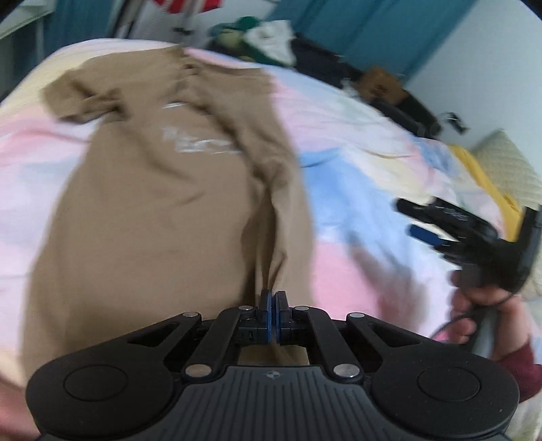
So how far away from us is the point at (359, 335) in this picture, in cm? Roughly is fine.
Answer: 8 cm
So how far away from us is the point at (380, 66) in this picture, in cm? Roughly is fine.
Answer: 141 cm
So how far away from us is the point at (355, 51) in this picture, in cm? Roughly is fine.
Answer: 146 cm
So how far away from us is the point at (457, 330) in this picture, in cm? Roughly is fine.
Answer: 21 cm
